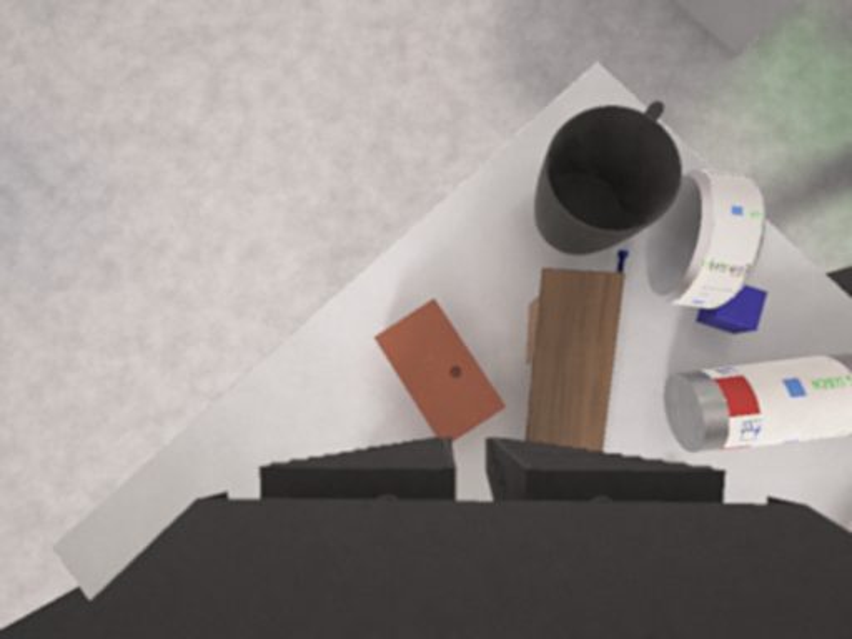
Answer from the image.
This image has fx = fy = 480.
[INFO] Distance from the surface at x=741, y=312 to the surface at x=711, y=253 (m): 0.074
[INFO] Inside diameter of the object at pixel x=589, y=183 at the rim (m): 0.077
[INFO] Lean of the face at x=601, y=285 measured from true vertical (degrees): 74
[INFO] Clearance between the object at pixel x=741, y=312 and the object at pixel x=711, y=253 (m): 0.006
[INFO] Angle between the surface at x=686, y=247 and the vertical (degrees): 0
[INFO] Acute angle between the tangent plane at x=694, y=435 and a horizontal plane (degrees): 90
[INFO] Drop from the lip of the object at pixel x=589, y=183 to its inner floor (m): 0.074
